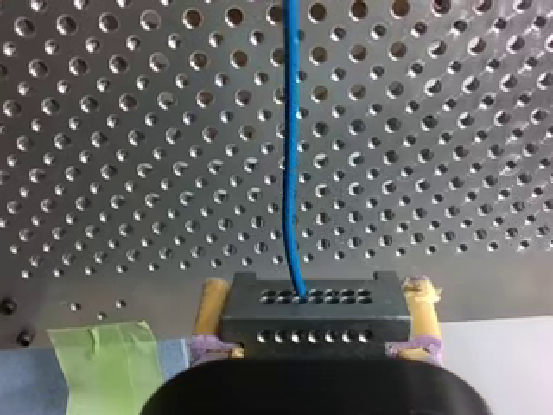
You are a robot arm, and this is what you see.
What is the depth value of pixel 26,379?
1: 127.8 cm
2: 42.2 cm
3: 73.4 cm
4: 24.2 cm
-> 2
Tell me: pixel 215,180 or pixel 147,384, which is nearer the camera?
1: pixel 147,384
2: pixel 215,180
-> 2
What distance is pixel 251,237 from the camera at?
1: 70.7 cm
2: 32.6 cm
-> 2
